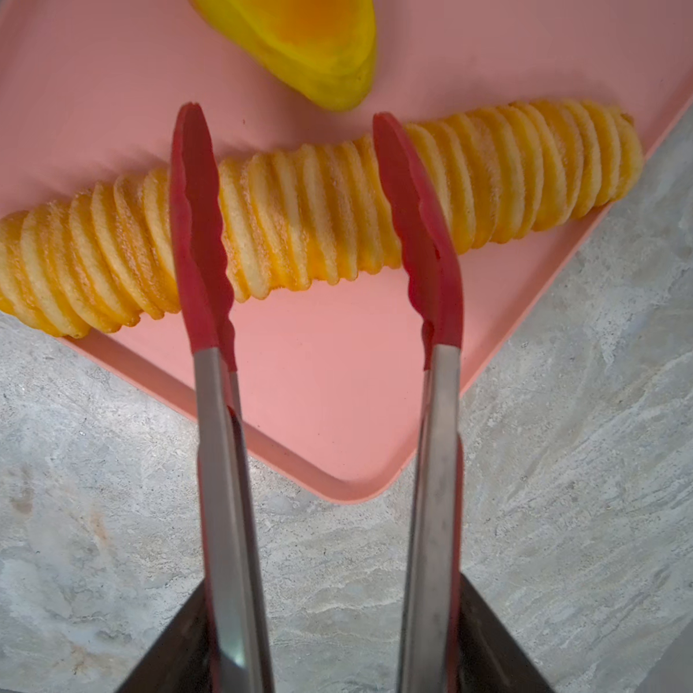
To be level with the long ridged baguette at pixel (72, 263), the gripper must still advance 10 cm.
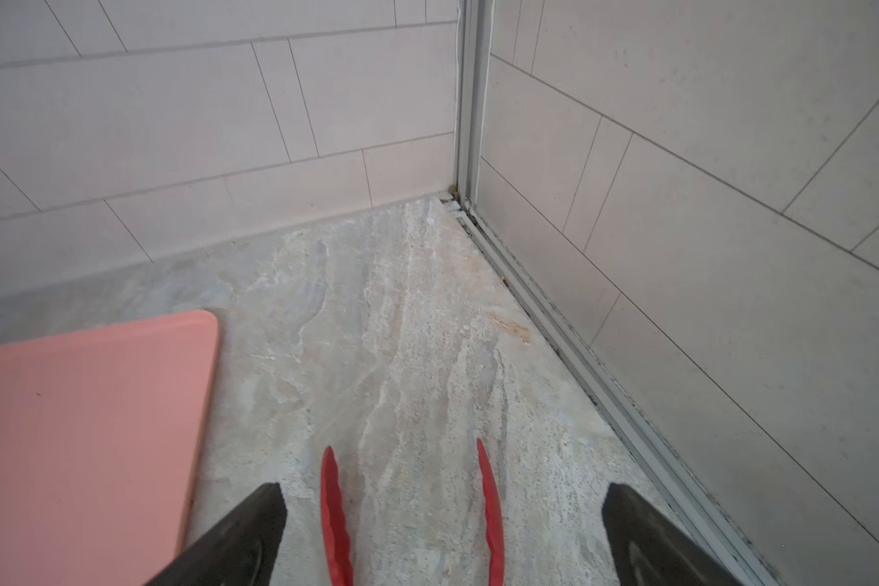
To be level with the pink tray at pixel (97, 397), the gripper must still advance 17 cm.
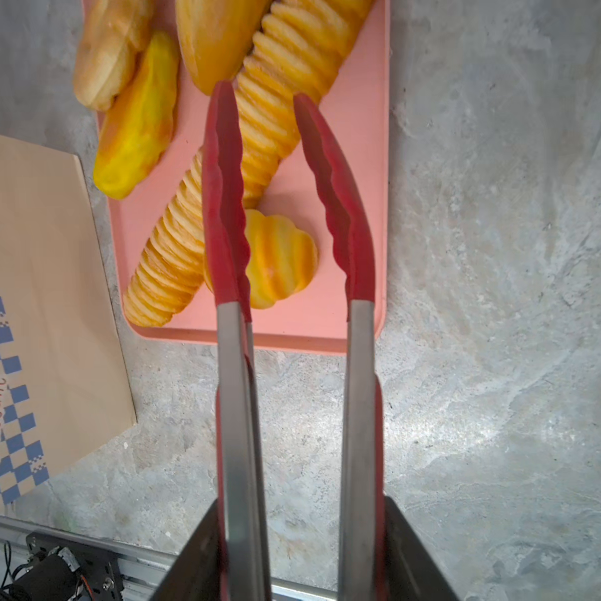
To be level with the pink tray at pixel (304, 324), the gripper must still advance 19 cm.
